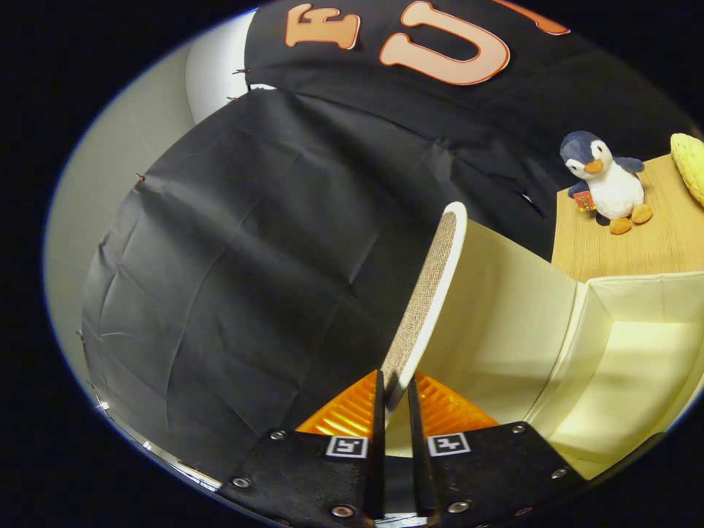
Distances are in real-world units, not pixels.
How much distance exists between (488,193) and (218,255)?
91.6cm

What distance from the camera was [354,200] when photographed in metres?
0.731

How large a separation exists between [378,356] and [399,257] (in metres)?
0.338

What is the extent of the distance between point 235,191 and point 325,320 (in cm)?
54.4

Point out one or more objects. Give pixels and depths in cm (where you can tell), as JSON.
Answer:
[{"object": "dark booth wall", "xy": [225, 257], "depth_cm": 64.0}, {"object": "plush penguin", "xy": [606, 180]}, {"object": "storage box lid", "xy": [430, 282]}, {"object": "wooden desk", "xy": [672, 242]}]

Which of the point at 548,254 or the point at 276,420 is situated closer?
the point at 276,420

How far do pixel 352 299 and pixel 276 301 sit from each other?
210mm

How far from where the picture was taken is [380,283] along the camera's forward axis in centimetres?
68.6

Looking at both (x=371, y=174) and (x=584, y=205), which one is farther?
(x=371, y=174)

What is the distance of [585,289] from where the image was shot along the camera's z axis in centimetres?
16.8

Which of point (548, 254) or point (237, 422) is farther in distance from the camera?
point (548, 254)

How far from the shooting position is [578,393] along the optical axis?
15.2 cm

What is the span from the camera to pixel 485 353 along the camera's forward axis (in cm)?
14.3

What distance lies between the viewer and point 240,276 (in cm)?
63.1

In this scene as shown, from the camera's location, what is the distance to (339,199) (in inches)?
28.76

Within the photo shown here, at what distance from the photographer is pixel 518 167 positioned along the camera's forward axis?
0.631 m

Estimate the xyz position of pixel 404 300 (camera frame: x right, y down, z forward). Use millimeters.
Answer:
(151, 122, 683)

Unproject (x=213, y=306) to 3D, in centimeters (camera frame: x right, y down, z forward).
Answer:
(-40.0, 12.9, 59.8)
